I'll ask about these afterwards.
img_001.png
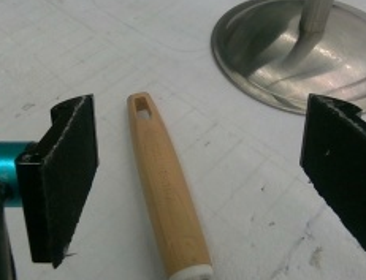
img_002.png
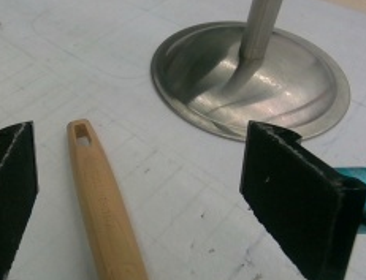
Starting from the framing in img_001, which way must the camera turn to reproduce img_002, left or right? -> Right
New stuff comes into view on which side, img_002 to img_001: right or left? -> Left
